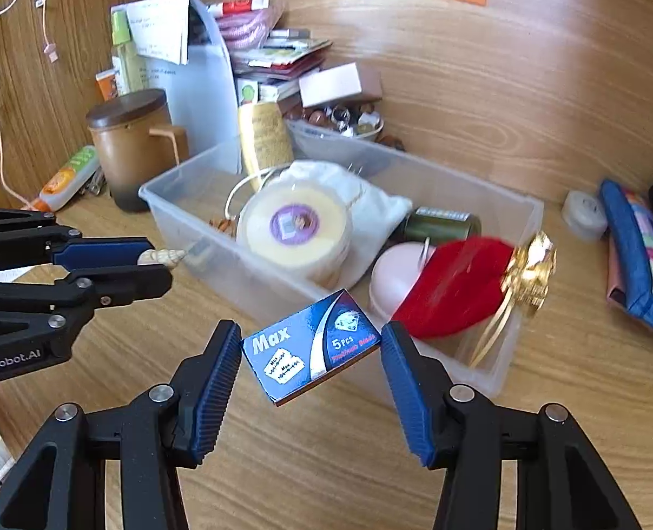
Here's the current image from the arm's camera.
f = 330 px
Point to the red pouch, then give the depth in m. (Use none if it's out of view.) x=455, y=286, 0.15 m
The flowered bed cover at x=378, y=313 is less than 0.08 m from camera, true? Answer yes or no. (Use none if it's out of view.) none
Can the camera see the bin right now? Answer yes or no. Yes
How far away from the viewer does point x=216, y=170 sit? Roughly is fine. 0.27 m
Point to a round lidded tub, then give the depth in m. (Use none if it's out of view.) x=295, y=226, 0.19 m
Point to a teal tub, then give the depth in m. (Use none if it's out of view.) none
